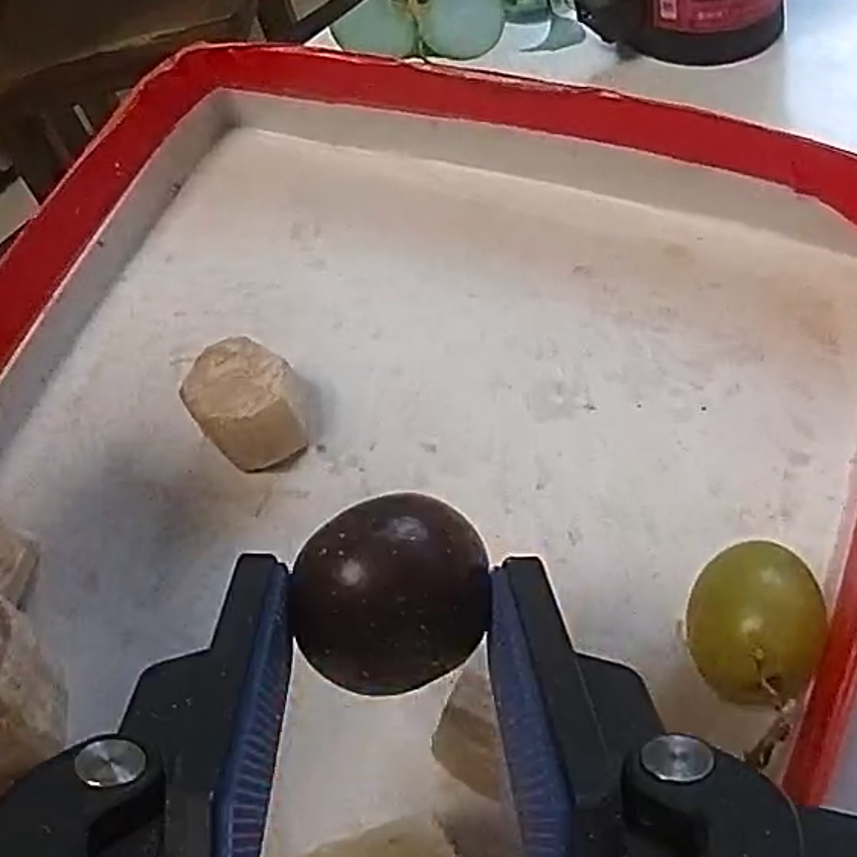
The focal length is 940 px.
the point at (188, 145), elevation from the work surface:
2.0 centimeters.
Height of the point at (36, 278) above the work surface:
3.0 centimeters.
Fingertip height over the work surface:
5.4 centimeters.
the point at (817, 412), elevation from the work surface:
0.0 centimeters.
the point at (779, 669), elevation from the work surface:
2.0 centimeters.
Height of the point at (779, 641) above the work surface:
2.3 centimeters.
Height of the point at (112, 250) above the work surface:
1.8 centimeters.
